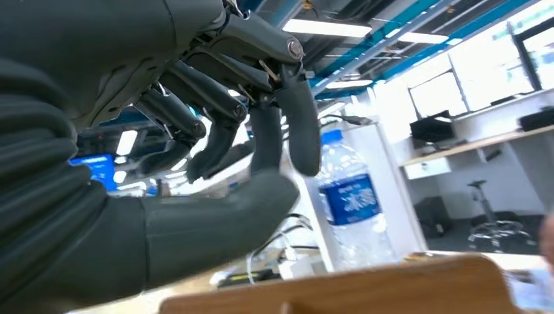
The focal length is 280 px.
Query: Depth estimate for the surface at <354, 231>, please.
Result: 311 mm
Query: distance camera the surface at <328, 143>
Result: 338 mm
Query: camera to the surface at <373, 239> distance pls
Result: 313 mm
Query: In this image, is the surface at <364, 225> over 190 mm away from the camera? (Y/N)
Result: Y
